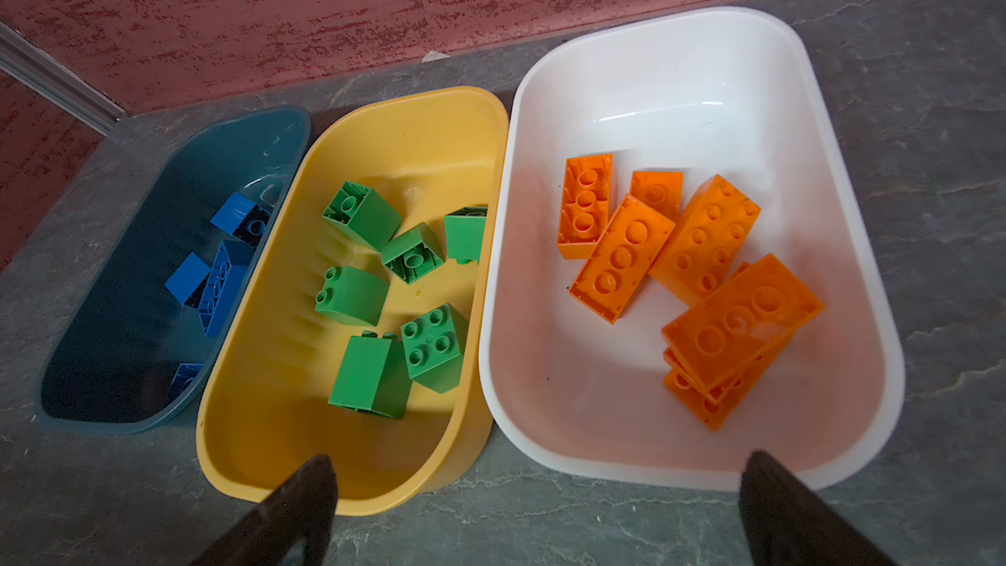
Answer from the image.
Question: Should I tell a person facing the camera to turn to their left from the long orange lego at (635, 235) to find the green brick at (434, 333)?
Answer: no

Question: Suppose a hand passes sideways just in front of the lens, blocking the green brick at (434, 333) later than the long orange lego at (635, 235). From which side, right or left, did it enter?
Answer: right

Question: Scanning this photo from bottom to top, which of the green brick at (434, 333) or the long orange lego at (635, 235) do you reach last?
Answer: the long orange lego

